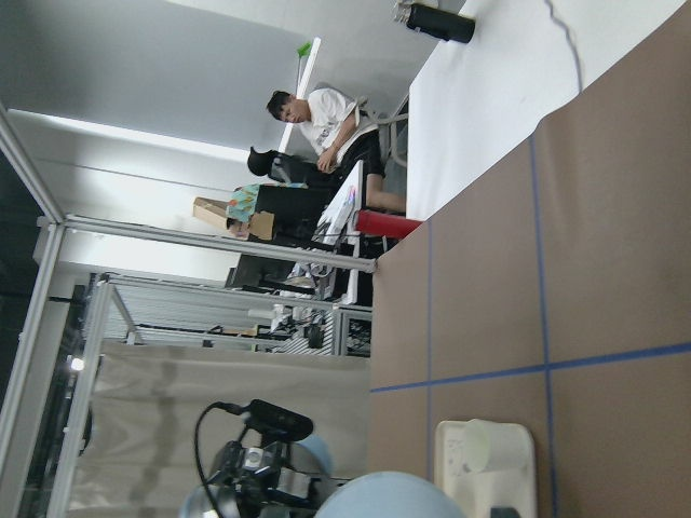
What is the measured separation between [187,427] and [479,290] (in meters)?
1.362

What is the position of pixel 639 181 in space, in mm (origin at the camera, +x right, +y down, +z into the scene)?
(372, -96, 633)

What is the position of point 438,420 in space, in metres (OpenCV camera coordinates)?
(0.194, 0.344, 1.053)

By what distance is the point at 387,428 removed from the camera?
132.3 cm

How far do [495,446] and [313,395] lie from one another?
1.357 metres

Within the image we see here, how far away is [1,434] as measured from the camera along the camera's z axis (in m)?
1.171

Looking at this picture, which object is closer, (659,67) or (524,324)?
(659,67)

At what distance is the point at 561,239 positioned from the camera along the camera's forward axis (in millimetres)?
761

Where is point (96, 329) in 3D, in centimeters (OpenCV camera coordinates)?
(-95.2, 27.5, 190.0)

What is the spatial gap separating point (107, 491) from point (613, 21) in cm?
198.8

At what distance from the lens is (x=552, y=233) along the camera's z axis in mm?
785

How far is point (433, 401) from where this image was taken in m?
1.092

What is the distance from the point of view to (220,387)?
1.929 meters

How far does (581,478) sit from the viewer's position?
25.94 inches

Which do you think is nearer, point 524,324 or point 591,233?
point 591,233

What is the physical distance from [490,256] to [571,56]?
421 millimetres

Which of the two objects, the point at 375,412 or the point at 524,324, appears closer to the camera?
the point at 524,324

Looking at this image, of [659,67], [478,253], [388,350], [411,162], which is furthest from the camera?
[411,162]

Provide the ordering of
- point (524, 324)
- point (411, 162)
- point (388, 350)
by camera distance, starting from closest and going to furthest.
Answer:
point (524, 324)
point (388, 350)
point (411, 162)

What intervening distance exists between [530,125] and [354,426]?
55.69 inches

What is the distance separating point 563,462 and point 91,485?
165.0cm

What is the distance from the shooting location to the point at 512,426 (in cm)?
78.0

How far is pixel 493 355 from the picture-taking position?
89.4cm
